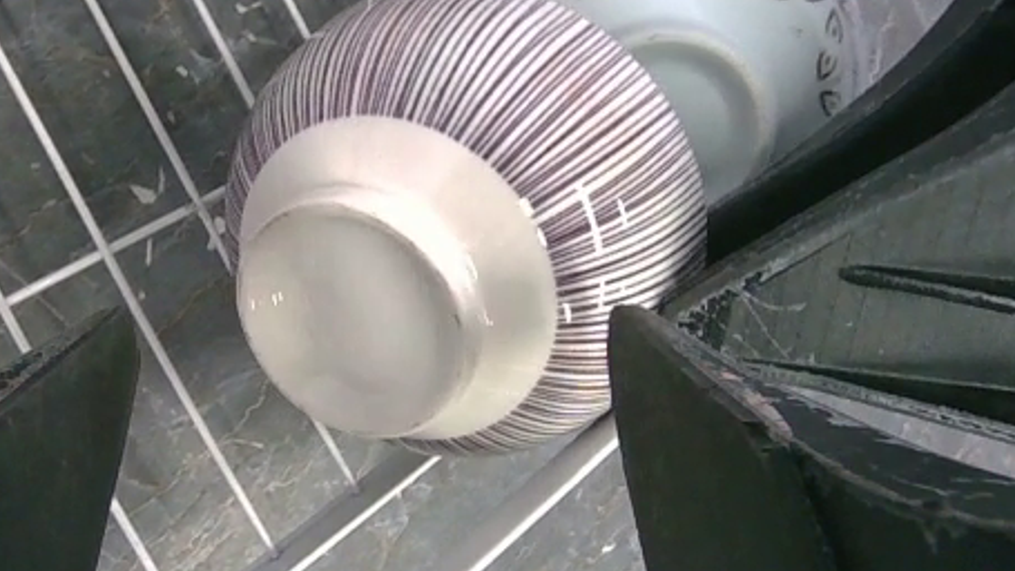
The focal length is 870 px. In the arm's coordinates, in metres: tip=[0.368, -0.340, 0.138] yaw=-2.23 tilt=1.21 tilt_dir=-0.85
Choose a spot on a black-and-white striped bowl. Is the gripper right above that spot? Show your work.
Black-and-white striped bowl: at (547, 150)
Spot straight below the gripper: (315, 344)
Gap right in the image: about 0.029 m
Gap up in the image: about 0.031 m
Image right, in the arm's axes = (cos(yaw), sin(yaw)) = (cos(-2.23), sin(-2.23)) = (-0.612, -0.790)
Image up, in the arm's axes = (-sin(yaw), cos(yaw)) = (0.790, -0.612)
Move = gap right * image right + gap up * image up = 0.029 * (-0.612, -0.790) + 0.031 * (0.790, -0.612) = (0.007, -0.042) m
Goal = tip + move = (0.368, -0.340) + (0.007, -0.042) = (0.375, -0.382) m
Length of the move = sqrt(0.007^2 + (-0.042)^2) = 0.043 m
Lined up (within 0.02 m)? 0.043 >= 0.02, so no
